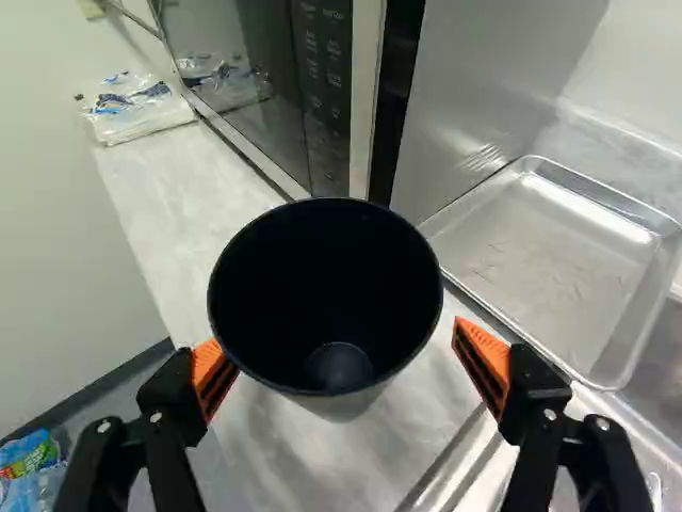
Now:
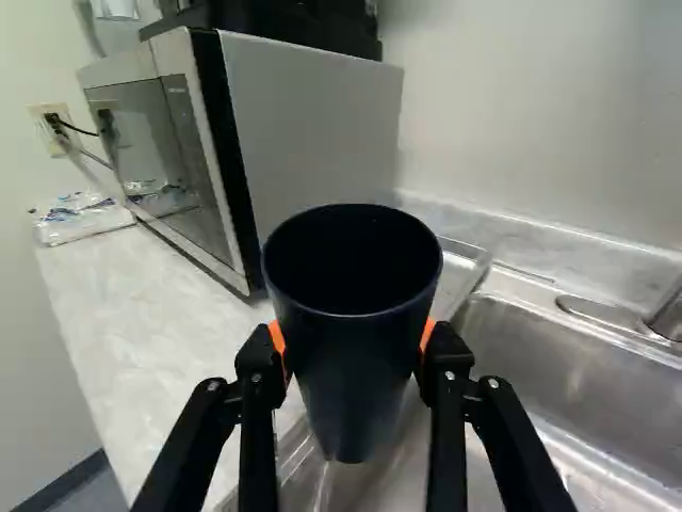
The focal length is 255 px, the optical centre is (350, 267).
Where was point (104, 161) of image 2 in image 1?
[151, 26]
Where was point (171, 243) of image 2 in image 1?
[241, 154]
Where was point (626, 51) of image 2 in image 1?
out of view
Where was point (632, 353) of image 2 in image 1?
out of view
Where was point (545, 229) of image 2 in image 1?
out of view
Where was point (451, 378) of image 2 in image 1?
on the gripper
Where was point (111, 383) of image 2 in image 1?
hidden
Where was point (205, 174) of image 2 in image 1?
[341, 68]
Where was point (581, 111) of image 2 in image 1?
out of view
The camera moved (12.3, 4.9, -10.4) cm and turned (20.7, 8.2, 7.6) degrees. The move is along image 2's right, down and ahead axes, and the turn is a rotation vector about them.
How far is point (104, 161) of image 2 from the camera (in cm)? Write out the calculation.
Match in image 1: (151, 26)
Lens distortion: too large to triangulate
Estimated depth ≈ 61.4 cm
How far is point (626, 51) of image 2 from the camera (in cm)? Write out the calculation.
Match in image 1: out of view, so can't triangulate
Estimated depth ≈ 32.1 cm
